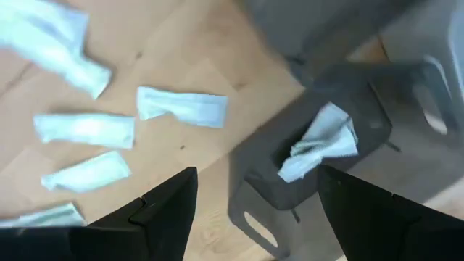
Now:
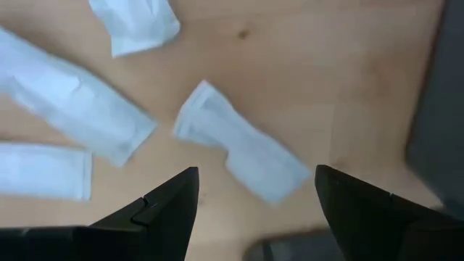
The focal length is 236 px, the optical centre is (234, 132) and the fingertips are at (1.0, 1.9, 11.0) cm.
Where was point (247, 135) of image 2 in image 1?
[174, 98]
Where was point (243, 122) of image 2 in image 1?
[168, 93]
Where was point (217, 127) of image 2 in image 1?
[159, 103]
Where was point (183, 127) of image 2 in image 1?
[144, 113]
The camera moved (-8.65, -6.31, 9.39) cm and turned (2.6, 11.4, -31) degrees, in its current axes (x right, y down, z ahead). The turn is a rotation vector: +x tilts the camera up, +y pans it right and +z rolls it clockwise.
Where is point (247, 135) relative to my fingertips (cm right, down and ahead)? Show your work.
Same point in image 1: (174, 98)
Lens distortion: small
With the camera's turn undone = (174, 98) rotated by (-2.6, -11.4, 31) degrees = (149, 66)
Shift in x = 149 - 247 = -98 px
Pixels from centre = 149 - 234 = -85 px
Depth = (focal length × move right - pixels from centre × move ahead) / shift = (236 × (-8.65) - (-85) × 9.39) / (-98) = (-2041.4 - (-798.15)) / (-98) = -1243.25 / (-98) = 12.7 cm
Right of the camera = (x - centre x) × depth / focal length = (247 - 234) × 12.7 / 236 = 0.7 cm
Down from the camera = (y - centre y) × depth / focal length = (135 - 132) × 12.7 / 236 = 0.2 cm
From the fingertips = (right, down, depth) - fingertips = (0.7, 0.2, 12.7) - (1.0, 1.9, 11.0) = (-0.3, -1.7, 1.7) cm
Would the fingertips close on that exact spot? no
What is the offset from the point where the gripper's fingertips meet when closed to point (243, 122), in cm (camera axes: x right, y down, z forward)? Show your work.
Same point in image 1: (168, 93)
Lens distortion: small
With the camera's turn undone = (168, 93) rotated by (-2.6, -11.4, 31) degrees = (147, 58)
Shift in x = 147 - 243 = -96 px
Pixels from centre = 147 - 234 = -87 px
Depth = (focal length × move right - pixels from centre × move ahead) / shift = (236 × (-8.65) - (-87) × 9.39) / (-96) = (-2041.4 - (-816.93)) / (-96) = -1224.47 / (-96) = 12.8 cm
Right of the camera = (x - centre x) × depth / focal length = (243 - 234) × 12.8 / 236 = 0.5 cm
Down from the camera = (y - centre y) × depth / focal length = (122 - 132) × 12.8 / 236 = -0.5 cm
From the fingertips = (right, down, depth) - fingertips = (0.5, -0.5, 12.8) - (1.0, 1.9, 11.0) = (-0.5, -2.4, 1.8) cm
Would the fingertips close on that exact spot? no
